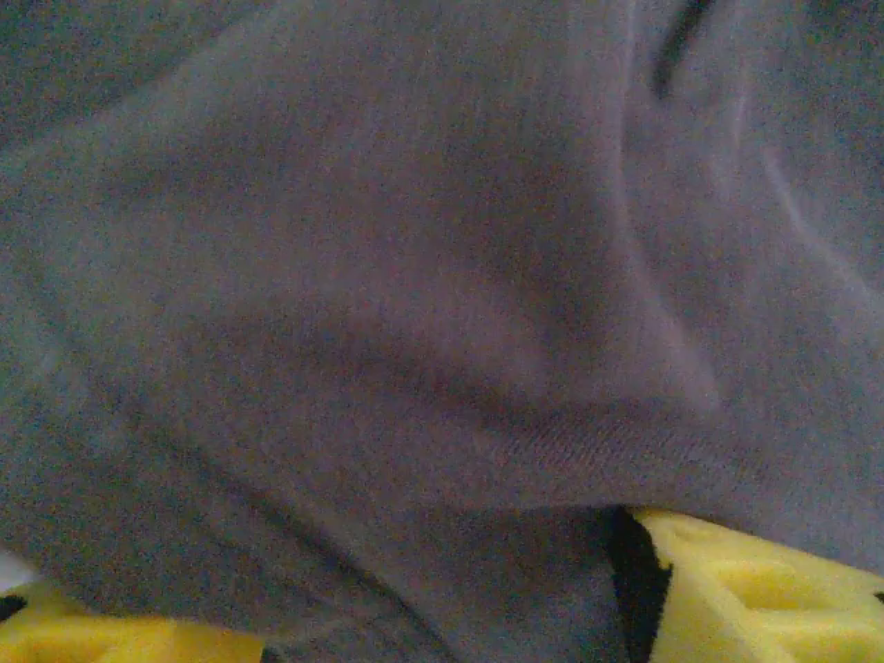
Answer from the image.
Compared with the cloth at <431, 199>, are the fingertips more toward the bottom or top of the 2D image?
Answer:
The fingertips are nearer the bottom of the 2D image than the cloth at <431, 199>.
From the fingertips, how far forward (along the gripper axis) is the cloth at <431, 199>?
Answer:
Around 1.7 cm to go.
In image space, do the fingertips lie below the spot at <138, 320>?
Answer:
Yes.
